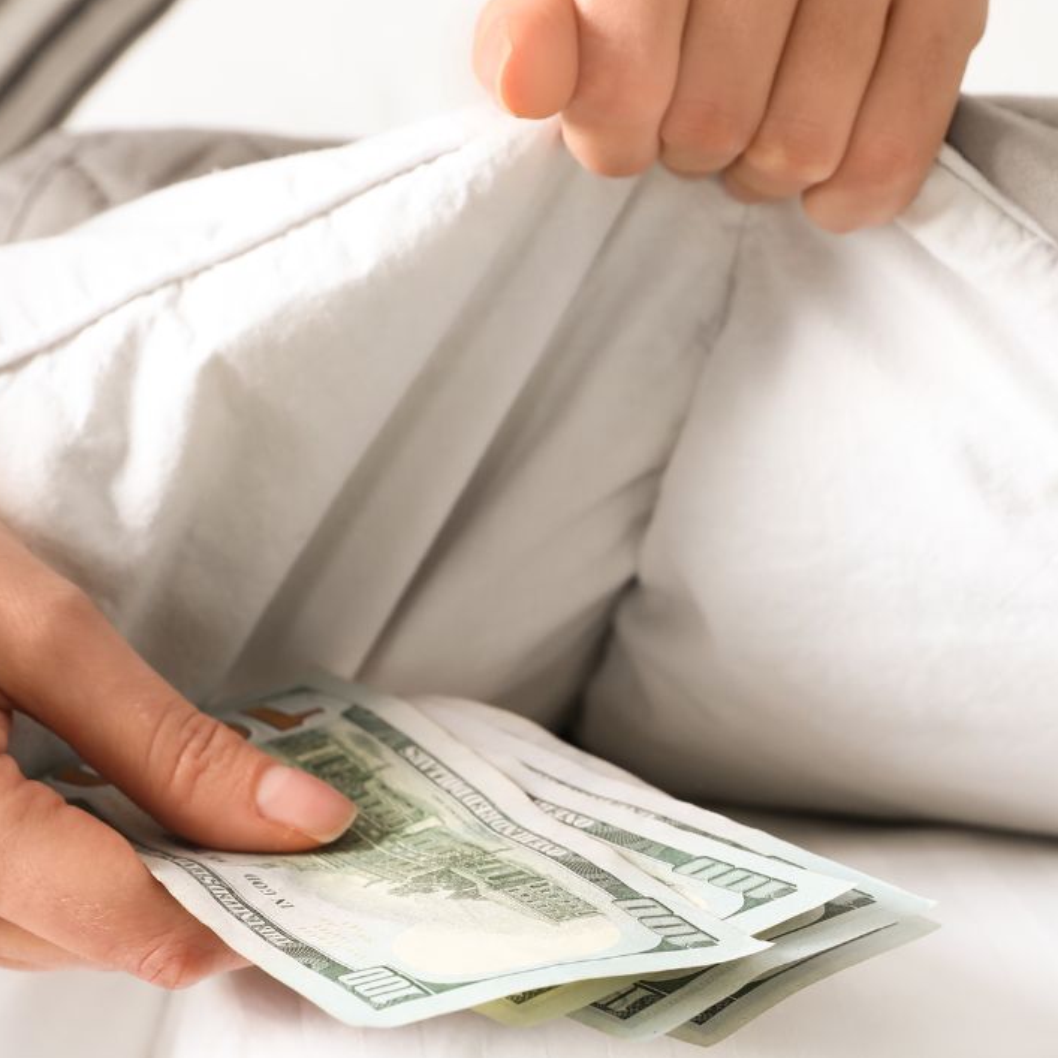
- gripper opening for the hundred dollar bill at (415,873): 5.4 centimeters
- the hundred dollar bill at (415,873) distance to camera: 41.3 centimeters
